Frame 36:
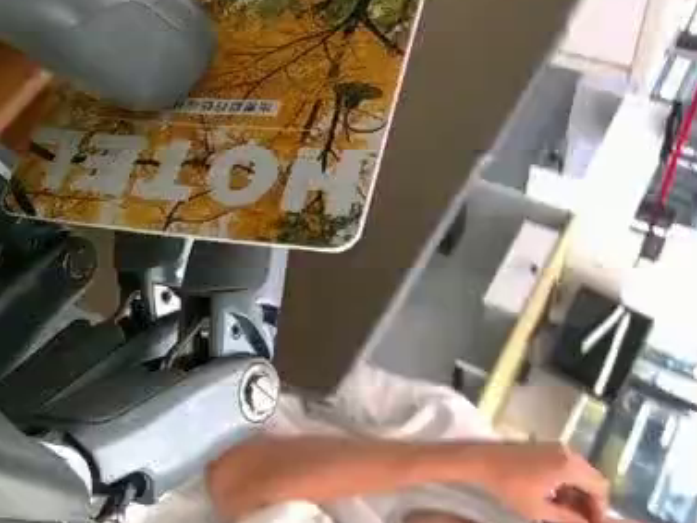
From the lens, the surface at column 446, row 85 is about 39 cm away.
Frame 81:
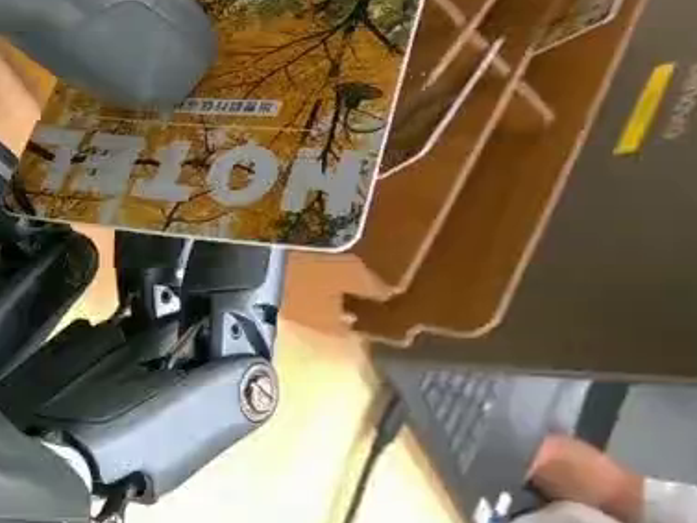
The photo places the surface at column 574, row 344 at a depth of 38 cm.
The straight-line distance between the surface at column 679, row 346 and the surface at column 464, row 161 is 13 cm.
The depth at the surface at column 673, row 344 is 35 cm.
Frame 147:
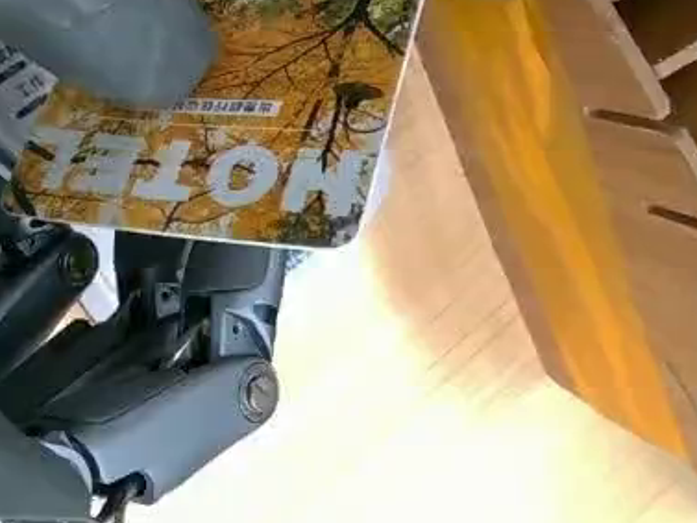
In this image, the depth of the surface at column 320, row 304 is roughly 24 cm.
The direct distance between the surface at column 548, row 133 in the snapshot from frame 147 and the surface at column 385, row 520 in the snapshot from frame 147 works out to 15 cm.
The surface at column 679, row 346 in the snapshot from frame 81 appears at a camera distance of 34 cm.
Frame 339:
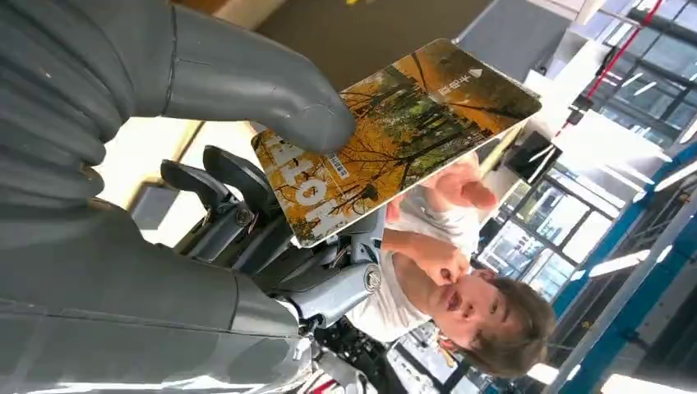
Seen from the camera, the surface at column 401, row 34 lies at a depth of 30 cm.
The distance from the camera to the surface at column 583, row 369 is 337 cm.
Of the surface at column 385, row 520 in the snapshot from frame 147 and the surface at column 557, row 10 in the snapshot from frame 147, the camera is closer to the surface at column 557, row 10 in the snapshot from frame 147.
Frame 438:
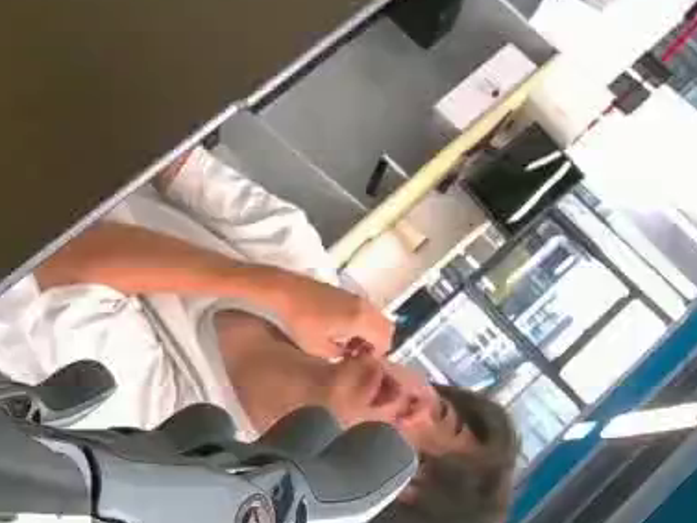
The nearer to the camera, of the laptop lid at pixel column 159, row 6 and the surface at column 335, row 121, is the laptop lid at pixel column 159, row 6.
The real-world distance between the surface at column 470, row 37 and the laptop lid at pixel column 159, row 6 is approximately 279 cm.
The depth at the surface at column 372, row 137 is 296 cm.
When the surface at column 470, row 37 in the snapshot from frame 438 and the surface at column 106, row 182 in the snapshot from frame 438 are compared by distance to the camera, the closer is the surface at column 106, row 182 in the snapshot from frame 438.
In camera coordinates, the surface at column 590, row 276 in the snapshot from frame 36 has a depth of 328 cm.
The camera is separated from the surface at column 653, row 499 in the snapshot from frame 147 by 37 cm.
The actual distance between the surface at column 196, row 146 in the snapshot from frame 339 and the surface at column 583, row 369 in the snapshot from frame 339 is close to 416 cm.
